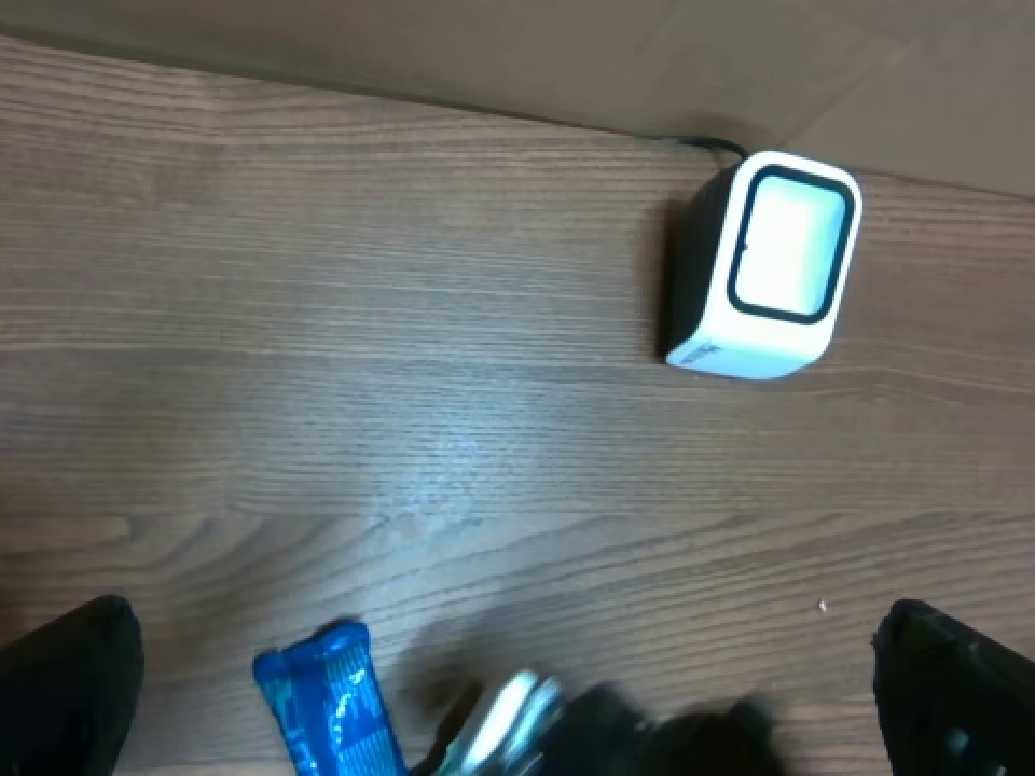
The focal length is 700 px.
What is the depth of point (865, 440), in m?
0.50
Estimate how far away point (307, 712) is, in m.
0.35
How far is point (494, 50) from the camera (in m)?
0.40
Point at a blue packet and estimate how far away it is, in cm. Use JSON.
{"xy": [315, 677], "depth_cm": 35.7}
